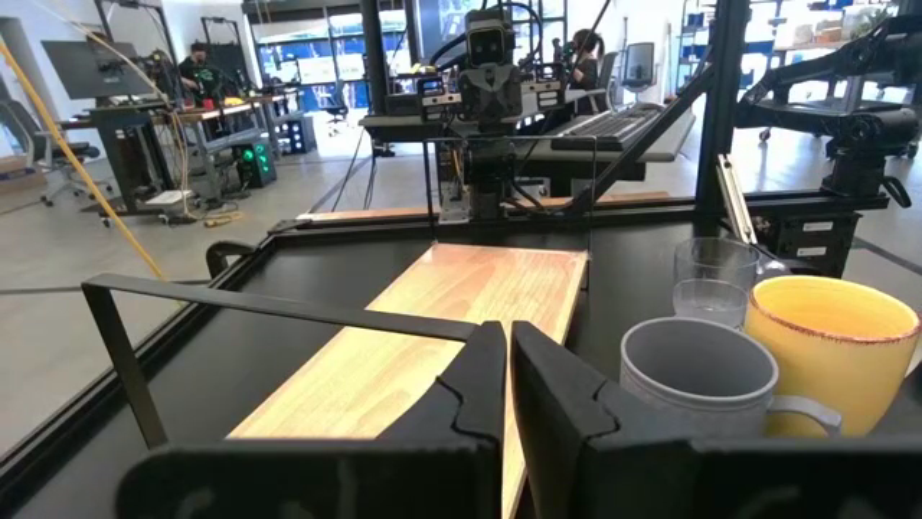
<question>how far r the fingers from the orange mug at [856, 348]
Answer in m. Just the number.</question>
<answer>0.256</answer>
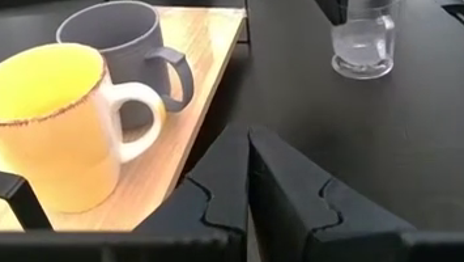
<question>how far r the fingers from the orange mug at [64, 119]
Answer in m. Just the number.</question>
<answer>0.165</answer>
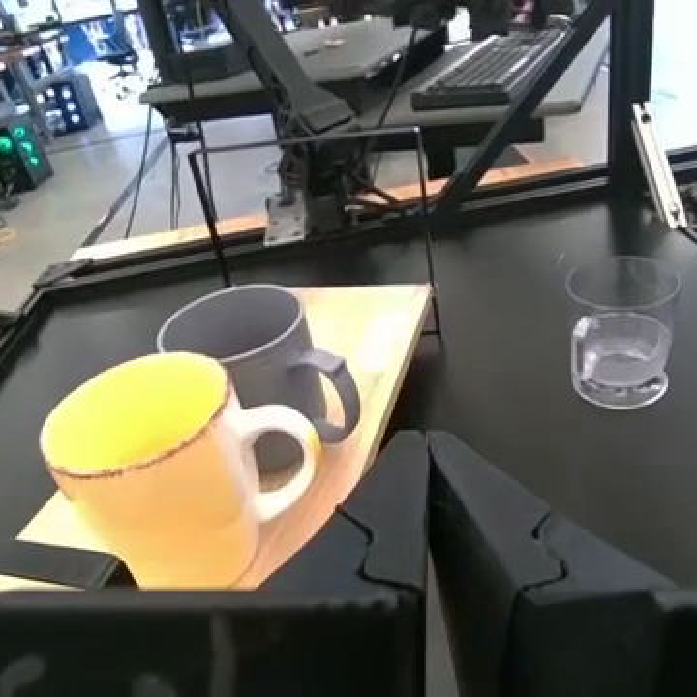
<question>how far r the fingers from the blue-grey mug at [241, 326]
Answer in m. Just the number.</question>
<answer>0.300</answer>
